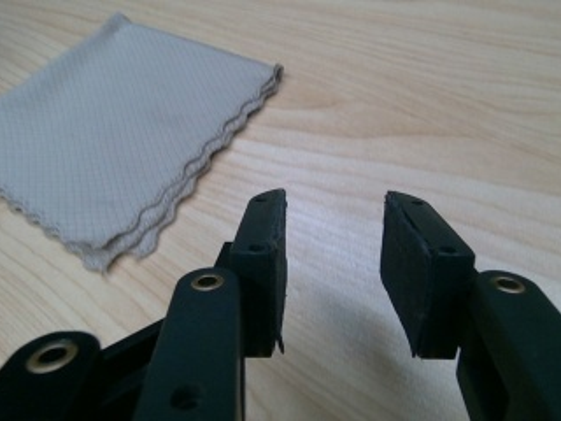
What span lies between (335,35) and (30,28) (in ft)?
0.696

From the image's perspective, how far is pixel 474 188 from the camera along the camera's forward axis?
145 mm

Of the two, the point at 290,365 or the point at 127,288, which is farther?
the point at 127,288

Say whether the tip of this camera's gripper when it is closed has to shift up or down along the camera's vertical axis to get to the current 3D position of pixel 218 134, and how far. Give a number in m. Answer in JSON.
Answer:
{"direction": "up", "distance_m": 0.044}

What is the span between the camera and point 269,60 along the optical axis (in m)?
0.210

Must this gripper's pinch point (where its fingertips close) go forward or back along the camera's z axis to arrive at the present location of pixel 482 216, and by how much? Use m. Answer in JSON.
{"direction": "forward", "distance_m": 0.026}

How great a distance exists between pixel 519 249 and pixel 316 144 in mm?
91

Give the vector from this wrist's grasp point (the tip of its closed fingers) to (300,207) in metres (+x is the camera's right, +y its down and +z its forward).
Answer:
(-0.008, -0.010, 0.042)

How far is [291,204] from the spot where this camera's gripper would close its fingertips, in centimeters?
4.6

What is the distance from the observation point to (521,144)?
152 millimetres

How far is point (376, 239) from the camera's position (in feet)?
0.460

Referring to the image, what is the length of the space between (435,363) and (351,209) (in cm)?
6.2

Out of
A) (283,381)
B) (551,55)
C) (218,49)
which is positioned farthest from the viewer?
(218,49)

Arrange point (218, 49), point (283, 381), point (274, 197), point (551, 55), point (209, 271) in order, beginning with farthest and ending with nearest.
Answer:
point (218, 49) > point (551, 55) > point (283, 381) > point (274, 197) > point (209, 271)

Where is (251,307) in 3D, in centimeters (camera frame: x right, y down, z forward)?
(-0.6, 2.0, 8.0)

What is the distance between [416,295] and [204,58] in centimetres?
18.9

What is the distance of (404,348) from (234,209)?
8.3 centimetres

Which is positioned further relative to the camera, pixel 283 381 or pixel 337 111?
pixel 337 111

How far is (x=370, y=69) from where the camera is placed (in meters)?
0.193

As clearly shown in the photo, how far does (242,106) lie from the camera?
0.621ft

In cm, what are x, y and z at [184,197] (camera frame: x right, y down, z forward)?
(-4.1, -0.6, 16.6)

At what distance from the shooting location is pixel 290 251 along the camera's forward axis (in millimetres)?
144

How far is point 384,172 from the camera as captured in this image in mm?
156

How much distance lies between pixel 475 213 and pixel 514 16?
134 mm

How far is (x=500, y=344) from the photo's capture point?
0.056 meters

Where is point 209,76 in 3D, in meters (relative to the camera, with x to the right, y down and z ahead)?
(-0.038, -0.072, 0.208)

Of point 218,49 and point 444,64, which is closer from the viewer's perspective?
point 444,64
